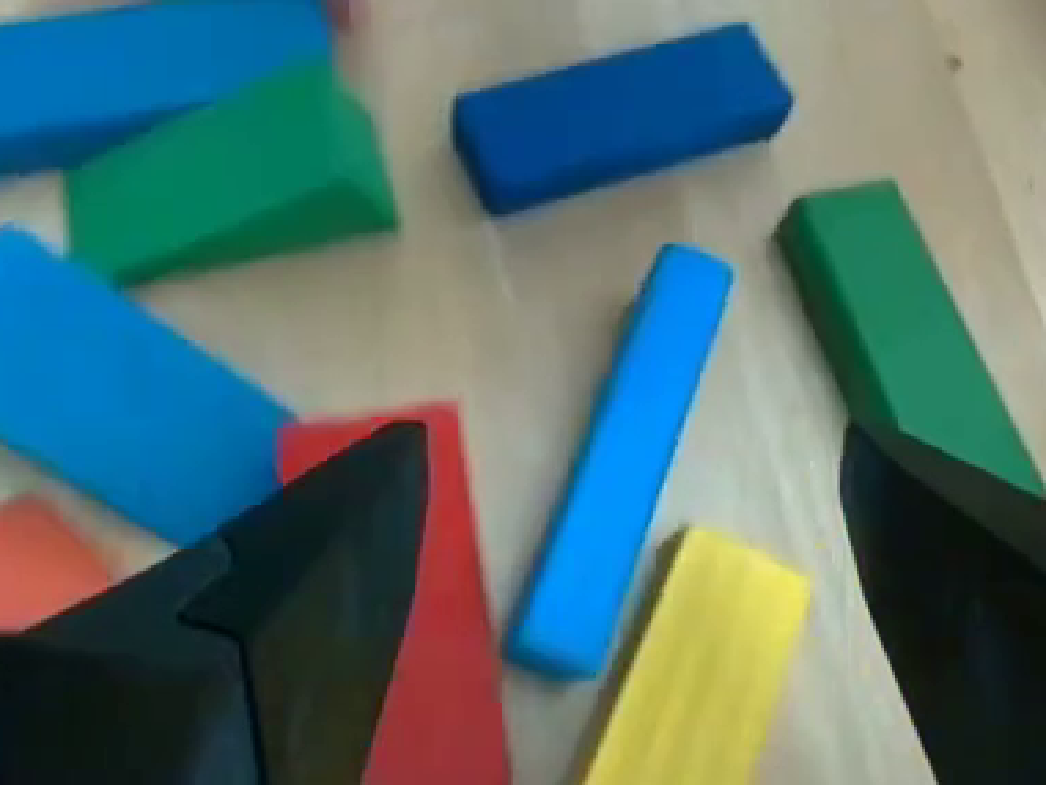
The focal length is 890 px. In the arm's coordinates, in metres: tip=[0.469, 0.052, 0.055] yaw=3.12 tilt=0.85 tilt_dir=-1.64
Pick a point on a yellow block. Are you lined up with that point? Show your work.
Yellow block: pixel (698, 654)
Going straight down, the gripper lands at: (609, 520)
Gap right in the image ~ 0.014 m
Gap up in the image ~ -0.019 m
Image right, in the arm's axes = (cos(yaw), sin(yaw)) = (cos(3.12), sin(3.12)) = (-1.000, 0.022)
Image up, in the arm's axes = (-sin(yaw), cos(yaw)) = (-0.022, -1.000)
Move = gap right * image right + gap up * image up = 0.014 * (-1.000, 0.022) + (-0.019) * (-0.022, -1.000) = (-0.014, 0.019) m
New position = tip + move = (0.469, 0.052) + (-0.014, 0.019) = (0.455, 0.071) m
Length of the move = sqrt((-0.014)**2 + 0.019**2) = 0.024 m
Lined up (within 0.02 m)? 0.024 >= 0.02, so no
